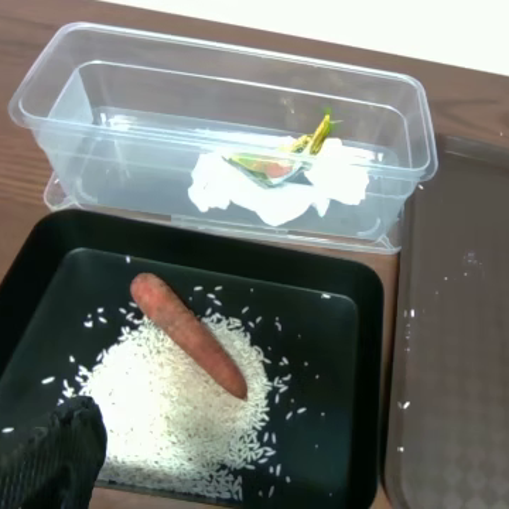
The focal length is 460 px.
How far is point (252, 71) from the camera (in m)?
0.424
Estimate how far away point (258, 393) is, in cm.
33.5
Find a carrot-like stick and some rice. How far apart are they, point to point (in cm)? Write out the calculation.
Carrot-like stick: pixel (160, 304), depth: about 33.5 cm
Rice: pixel (183, 437), depth: about 31.1 cm
Gap across the image: about 9.1 cm
Depth gap = 33.5 - 31.1 = 2.4 cm
Distance = sqrt(gap across the image^2 + depth gap^2) = sqrt(9.1^2 + 2.4^2) = 9.4 cm
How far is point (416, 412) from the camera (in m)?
0.348
